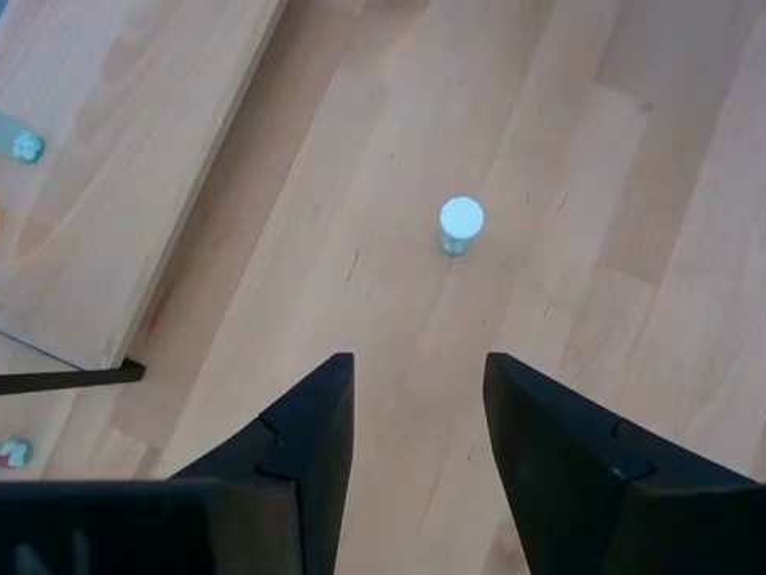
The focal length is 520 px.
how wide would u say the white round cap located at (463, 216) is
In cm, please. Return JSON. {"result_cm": 2.6}
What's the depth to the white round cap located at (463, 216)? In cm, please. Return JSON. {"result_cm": 32.2}
